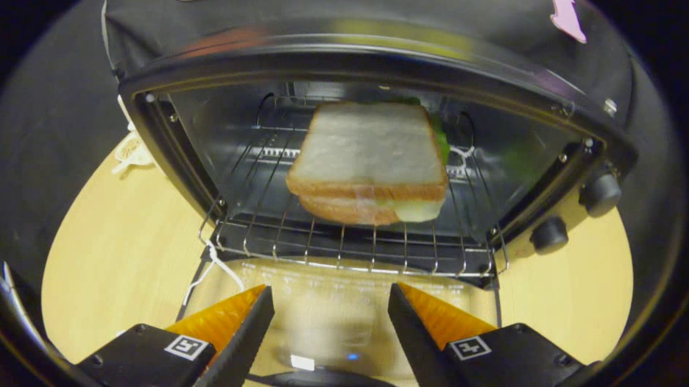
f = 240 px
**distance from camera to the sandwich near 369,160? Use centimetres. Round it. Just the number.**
14

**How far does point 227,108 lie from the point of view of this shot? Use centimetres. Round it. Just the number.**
17

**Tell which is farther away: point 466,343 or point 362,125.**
point 362,125

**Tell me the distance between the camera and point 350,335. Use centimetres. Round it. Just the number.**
16

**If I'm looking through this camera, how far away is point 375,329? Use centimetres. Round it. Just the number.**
16

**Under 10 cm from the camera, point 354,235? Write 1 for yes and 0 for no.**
0

